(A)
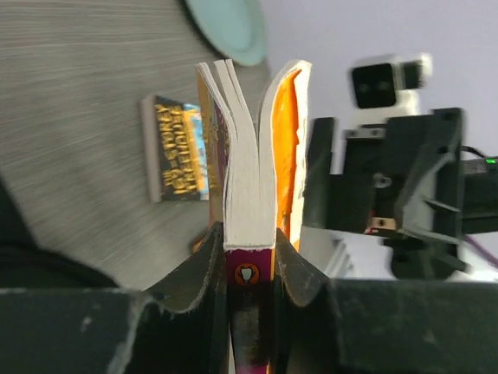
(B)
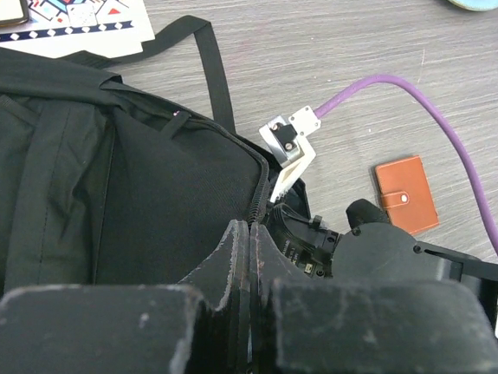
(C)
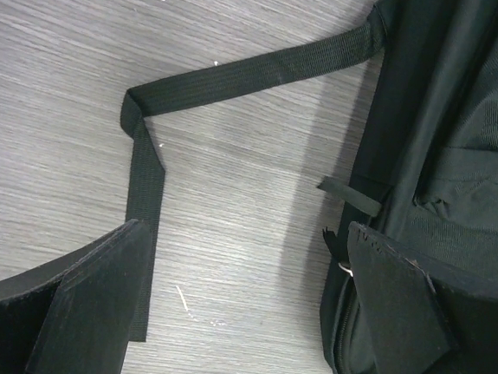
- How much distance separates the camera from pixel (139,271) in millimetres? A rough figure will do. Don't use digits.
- one hundred thirty-six millimetres
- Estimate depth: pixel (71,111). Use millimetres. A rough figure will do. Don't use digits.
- two hundred thirty-nine millimetres
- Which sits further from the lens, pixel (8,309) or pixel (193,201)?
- pixel (193,201)
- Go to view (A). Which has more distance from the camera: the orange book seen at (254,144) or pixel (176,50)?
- pixel (176,50)
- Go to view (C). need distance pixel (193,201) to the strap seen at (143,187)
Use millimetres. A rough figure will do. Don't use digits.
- thirty-nine millimetres
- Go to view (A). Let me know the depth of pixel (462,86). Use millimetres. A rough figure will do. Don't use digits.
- five hundred seventy-seven millimetres
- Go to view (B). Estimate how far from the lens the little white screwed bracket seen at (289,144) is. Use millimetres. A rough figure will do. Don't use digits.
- two hundred sixty-eight millimetres
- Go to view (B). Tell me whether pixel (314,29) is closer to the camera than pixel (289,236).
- no
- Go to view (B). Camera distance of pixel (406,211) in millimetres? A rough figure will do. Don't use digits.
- four hundred sixty-two millimetres
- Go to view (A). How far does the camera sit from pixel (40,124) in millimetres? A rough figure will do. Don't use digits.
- three hundred twenty-two millimetres
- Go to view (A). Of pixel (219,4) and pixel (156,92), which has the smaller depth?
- pixel (156,92)
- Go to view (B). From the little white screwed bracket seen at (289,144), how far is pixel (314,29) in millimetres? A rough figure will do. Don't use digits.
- two hundred eighty-seven millimetres
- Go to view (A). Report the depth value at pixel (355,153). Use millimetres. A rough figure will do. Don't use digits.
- three hundred eight millimetres
